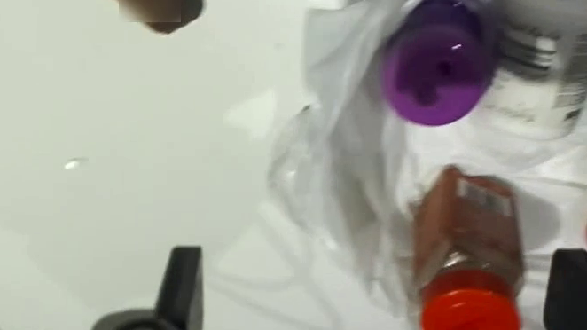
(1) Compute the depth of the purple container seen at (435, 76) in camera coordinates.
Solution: 12 inches, roughly.
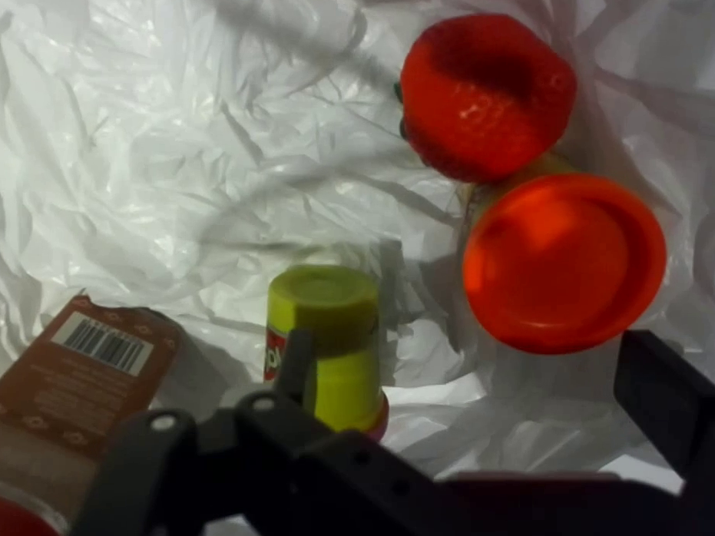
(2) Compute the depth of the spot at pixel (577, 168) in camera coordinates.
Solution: 7 inches, roughly.
